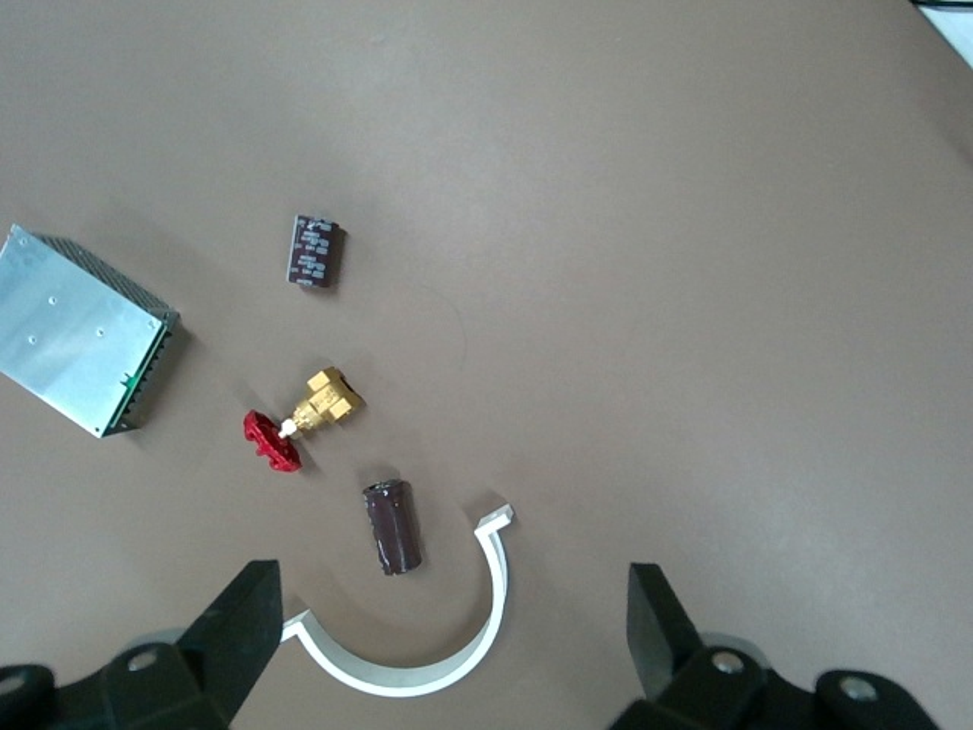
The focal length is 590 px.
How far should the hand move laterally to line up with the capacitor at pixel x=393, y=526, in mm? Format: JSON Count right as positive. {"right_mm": -59}
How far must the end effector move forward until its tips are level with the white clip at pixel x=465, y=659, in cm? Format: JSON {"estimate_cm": 23.9}
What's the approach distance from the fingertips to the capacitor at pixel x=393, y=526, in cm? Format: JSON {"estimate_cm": 24.1}
